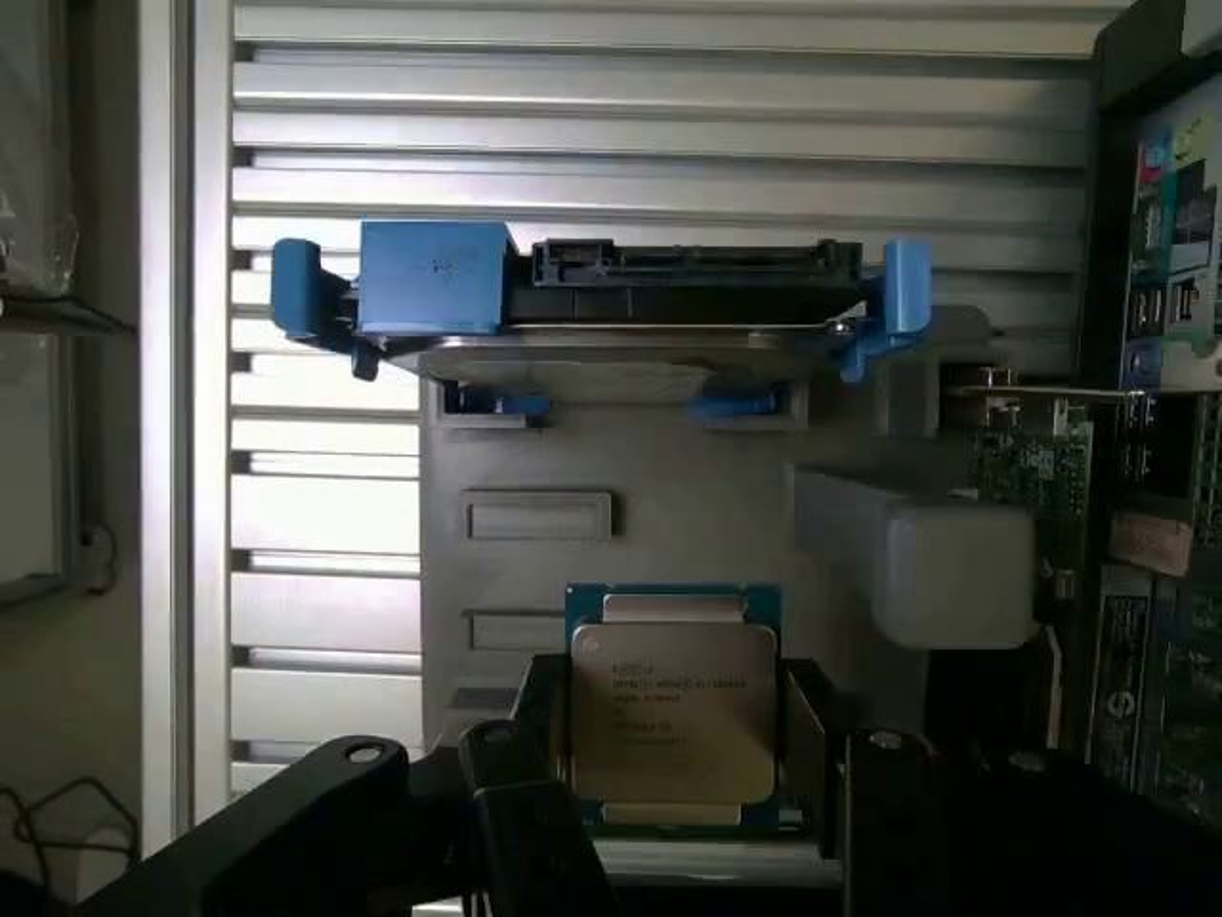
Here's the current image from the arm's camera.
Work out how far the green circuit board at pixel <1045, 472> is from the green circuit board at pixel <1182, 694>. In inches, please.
4.4 inches
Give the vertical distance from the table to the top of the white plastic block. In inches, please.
5.7 inches
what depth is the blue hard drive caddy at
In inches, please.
5.2 inches
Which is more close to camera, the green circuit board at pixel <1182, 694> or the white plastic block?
the white plastic block
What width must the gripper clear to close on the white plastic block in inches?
1.2 inches
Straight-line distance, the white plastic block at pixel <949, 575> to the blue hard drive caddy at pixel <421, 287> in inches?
4.5 inches
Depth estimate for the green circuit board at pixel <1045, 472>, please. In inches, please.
8.7 inches
